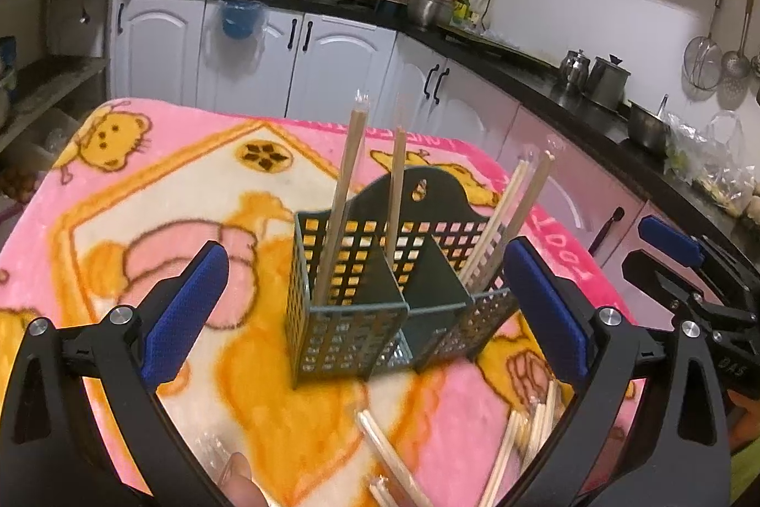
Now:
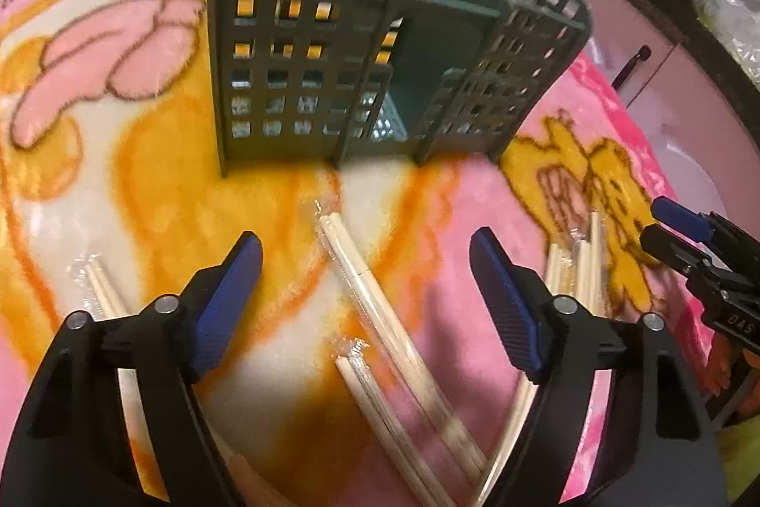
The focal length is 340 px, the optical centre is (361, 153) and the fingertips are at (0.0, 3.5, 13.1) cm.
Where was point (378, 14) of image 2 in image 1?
[393, 322]
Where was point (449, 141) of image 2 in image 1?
[439, 356]
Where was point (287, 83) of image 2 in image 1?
[338, 349]
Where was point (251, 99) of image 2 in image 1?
[317, 356]
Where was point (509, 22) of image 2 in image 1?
[471, 305]
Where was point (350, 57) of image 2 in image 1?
[377, 338]
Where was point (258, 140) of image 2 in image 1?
[318, 372]
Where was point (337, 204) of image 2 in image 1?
[366, 404]
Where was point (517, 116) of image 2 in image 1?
[487, 336]
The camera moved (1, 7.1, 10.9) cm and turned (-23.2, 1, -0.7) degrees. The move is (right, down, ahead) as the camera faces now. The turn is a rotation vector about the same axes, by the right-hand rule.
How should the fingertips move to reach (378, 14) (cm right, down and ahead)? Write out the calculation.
Same point in image 1: (393, 322)
Lens distortion: too large to triangulate
Depth ~ 11.4 cm
Right of the camera ~ 0.6 cm
Down from the camera ~ -5.0 cm
Offset = (right, down, depth) - fingertips = (0.6, -5.0, 11.4) - (0.0, 3.5, 13.1) = (0.6, -8.5, -1.7) cm
Would closing now pinch that exact spot? no
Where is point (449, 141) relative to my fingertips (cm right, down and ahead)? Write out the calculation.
Same point in image 1: (439, 356)
Lens distortion: too large to triangulate
Depth ~ 19.4 cm
Right of the camera ~ 5.2 cm
Down from the camera ~ -0.7 cm
Offset = (right, down, depth) - fingertips = (5.2, -0.7, 19.4) - (0.0, 3.5, 13.1) = (5.2, -4.2, 6.3) cm
Would closing now pinch that exact spot? no
